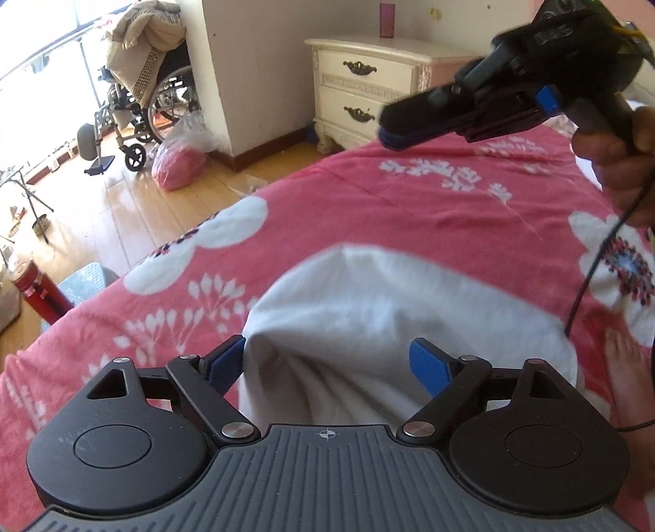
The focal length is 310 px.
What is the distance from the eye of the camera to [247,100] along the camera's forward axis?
1111 mm

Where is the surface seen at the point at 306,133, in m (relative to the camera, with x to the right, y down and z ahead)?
(-0.114, -0.653, 1.396)

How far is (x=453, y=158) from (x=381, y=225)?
0.656 feet

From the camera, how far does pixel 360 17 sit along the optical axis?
3.589 ft

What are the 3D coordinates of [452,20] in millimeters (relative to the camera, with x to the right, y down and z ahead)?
(491, -978, 835)

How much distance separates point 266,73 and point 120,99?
765 millimetres

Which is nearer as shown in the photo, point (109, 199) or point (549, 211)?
point (549, 211)

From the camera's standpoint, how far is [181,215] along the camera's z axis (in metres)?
1.127

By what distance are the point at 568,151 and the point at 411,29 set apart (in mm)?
956

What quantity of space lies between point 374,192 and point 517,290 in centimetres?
19.6

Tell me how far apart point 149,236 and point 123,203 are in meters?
0.402

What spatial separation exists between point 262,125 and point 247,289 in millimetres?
1187

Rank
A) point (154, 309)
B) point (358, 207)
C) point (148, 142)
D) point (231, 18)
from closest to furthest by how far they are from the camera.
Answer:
point (154, 309)
point (358, 207)
point (231, 18)
point (148, 142)

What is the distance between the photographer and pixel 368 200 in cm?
34.2

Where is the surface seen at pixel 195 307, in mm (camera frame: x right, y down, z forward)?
(-119, 37, 253)

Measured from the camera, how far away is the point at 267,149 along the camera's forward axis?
1331mm

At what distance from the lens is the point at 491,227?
12.31 inches

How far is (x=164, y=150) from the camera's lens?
120.1 centimetres

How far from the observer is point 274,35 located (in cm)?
96.7

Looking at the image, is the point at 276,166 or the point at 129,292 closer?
the point at 129,292

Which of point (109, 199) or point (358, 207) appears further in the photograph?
point (109, 199)

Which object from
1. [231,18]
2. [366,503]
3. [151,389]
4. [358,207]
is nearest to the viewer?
[366,503]

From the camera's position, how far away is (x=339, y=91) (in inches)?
40.02
